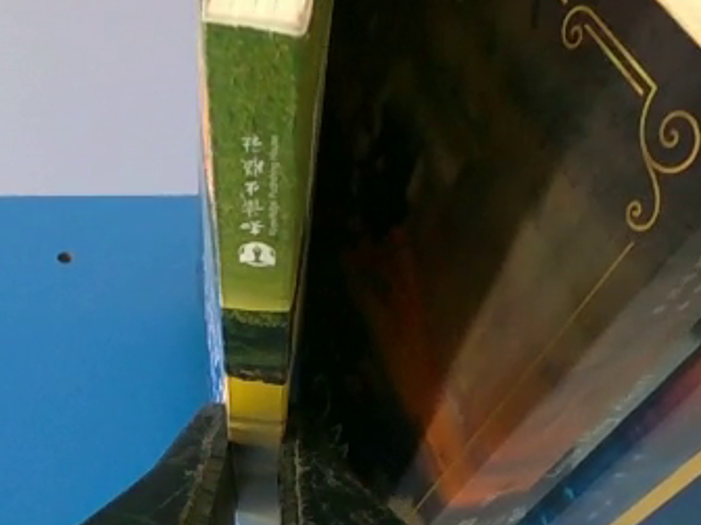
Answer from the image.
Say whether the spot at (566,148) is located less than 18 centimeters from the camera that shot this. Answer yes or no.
Yes

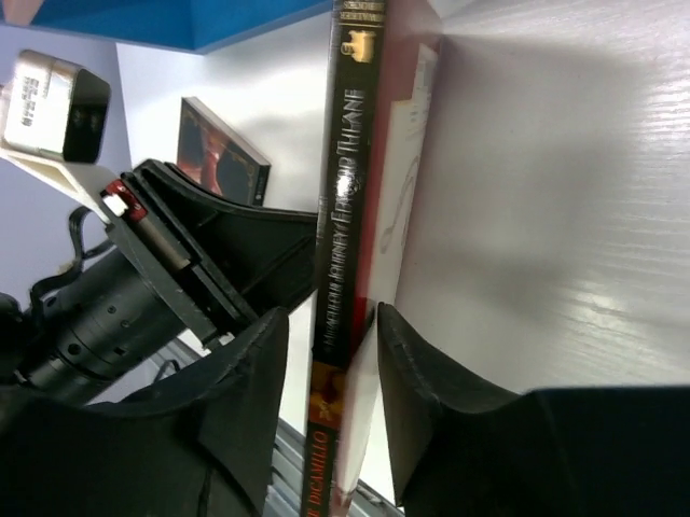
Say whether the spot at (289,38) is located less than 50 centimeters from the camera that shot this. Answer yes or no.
Yes

